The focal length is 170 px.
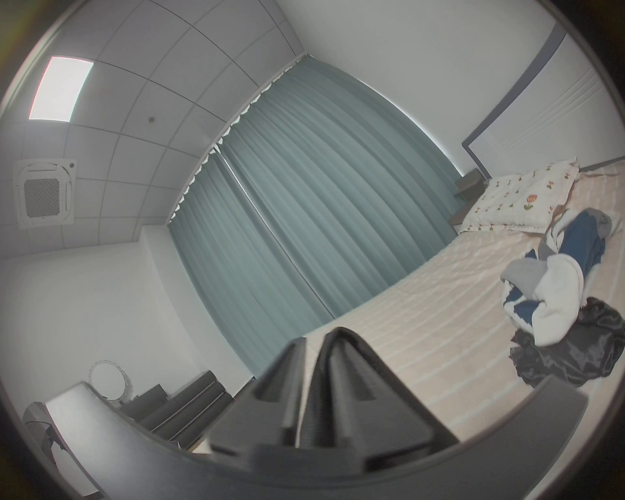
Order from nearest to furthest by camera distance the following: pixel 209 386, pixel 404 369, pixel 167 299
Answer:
pixel 404 369
pixel 209 386
pixel 167 299

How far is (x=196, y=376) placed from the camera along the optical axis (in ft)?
5.339

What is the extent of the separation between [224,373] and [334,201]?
250.4 centimetres

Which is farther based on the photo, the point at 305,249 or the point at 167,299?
the point at 167,299

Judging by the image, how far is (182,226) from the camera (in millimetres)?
2229

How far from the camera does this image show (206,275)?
2101 mm

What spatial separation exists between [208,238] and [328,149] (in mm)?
1806

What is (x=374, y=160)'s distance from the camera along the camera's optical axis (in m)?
1.311

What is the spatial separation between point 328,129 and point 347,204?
76.5 centimetres

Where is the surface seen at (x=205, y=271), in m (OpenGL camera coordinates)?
(-1.471, -0.302, -2.098)

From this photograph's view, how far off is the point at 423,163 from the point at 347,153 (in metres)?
0.678

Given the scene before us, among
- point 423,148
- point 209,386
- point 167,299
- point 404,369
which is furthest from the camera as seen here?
point 167,299

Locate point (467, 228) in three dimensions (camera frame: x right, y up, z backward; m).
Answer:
(0.952, 0.134, -0.802)

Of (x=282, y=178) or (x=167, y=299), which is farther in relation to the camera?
(x=167, y=299)

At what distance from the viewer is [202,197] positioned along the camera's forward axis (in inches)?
78.94

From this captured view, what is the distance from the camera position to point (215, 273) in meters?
2.033

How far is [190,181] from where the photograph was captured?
6.788ft

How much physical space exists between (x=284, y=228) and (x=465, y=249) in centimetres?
143.8

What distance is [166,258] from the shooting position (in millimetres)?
2083

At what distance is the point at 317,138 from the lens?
1.440 metres

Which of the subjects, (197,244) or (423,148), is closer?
(423,148)

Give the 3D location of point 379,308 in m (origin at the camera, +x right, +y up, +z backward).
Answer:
(0.384, -0.336, -0.896)

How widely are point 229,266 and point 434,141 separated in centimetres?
248.9
